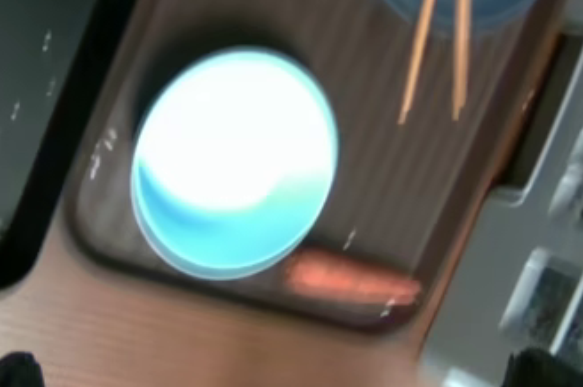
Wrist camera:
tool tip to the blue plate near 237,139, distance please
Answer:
260 mm
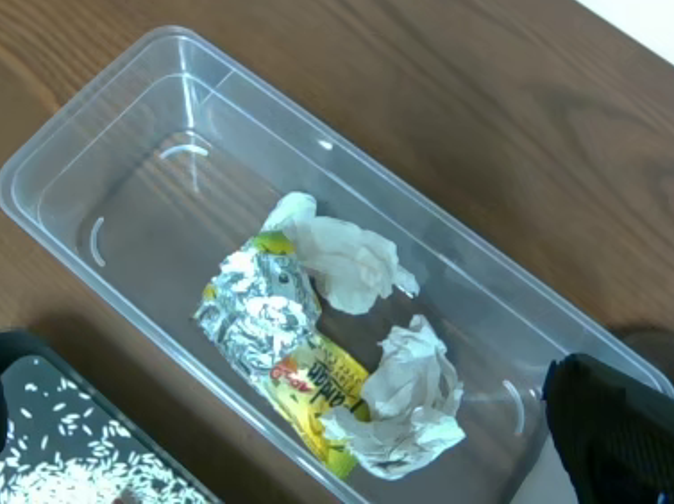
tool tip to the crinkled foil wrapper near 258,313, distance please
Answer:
223 mm
